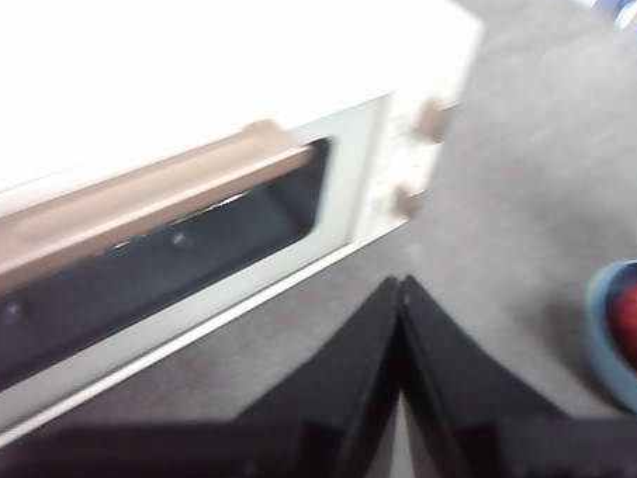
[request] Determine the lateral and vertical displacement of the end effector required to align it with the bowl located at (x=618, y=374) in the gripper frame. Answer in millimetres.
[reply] Right 148 mm; down 210 mm
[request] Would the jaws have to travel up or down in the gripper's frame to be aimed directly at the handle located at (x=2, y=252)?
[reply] Down
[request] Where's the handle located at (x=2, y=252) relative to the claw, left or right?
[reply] Left
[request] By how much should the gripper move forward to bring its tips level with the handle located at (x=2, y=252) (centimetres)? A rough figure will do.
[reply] 8 cm
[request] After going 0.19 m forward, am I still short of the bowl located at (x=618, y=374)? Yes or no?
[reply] Yes
